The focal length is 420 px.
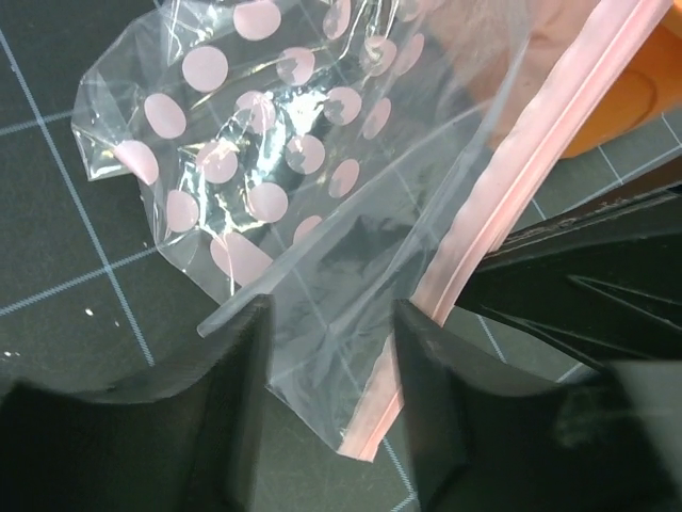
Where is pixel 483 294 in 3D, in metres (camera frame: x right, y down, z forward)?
(0.043, 0.011, 0.126)

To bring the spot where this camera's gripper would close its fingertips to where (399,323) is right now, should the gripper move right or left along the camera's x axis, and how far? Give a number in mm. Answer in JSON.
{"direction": "right", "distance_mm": 21}

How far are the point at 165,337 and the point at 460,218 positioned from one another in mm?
198

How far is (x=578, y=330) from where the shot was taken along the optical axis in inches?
4.72

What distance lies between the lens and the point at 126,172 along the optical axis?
27.0 cm

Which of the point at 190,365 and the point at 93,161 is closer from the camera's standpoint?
the point at 190,365

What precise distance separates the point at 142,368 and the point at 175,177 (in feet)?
0.387

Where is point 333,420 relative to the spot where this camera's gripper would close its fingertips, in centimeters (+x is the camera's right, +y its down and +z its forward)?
(-0.2, 8.3, 11.1)

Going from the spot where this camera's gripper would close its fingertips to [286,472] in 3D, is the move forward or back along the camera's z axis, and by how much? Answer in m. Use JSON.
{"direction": "forward", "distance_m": 0.100}

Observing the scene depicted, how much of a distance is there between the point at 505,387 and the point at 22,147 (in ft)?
1.014

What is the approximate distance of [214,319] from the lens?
0.263 meters

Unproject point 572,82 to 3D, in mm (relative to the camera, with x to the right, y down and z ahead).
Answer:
(63, -48, 114)

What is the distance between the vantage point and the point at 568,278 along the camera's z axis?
0.112 meters

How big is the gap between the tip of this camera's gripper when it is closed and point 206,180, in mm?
158

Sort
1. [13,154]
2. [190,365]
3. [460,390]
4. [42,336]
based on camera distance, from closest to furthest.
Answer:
1. [460,390]
2. [190,365]
3. [42,336]
4. [13,154]

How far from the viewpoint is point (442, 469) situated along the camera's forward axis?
8.1cm

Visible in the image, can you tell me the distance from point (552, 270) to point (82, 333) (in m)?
0.247

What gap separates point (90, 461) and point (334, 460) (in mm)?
238

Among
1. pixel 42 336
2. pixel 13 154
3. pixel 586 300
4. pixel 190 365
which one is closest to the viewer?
pixel 190 365

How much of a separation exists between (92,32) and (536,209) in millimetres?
365

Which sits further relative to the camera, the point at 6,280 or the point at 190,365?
the point at 6,280

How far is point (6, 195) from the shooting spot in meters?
0.249

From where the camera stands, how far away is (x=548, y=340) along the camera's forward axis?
12.7 cm

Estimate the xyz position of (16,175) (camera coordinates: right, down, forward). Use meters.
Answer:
(-0.200, -0.051, 0.254)

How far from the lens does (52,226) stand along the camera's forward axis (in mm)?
251

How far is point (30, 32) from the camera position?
27.9cm
